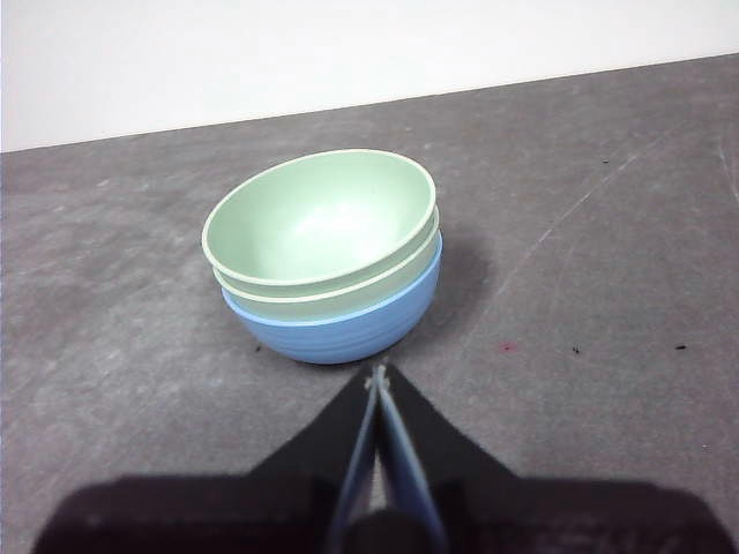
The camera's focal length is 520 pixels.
- Is the distance from the camera to the spot at 201,215 smaller than the distance from the camera to the spot at 560,23? Answer yes or no.
- Yes.
- Which is the far one, the spot at 112,441 or the spot at 177,214?
- The spot at 177,214.
- At what distance from the camera does the spot at 395,209 appear?
- 33.7 centimeters.
- When you look at this picture and think about how far things are from the camera, which would you say is nearer, the spot at 383,28 or the spot at 633,472?
- The spot at 633,472.
- What's the as-the-crow-flies distance from the spot at 383,28 to the spot at 395,209?
- 46.1 centimeters.
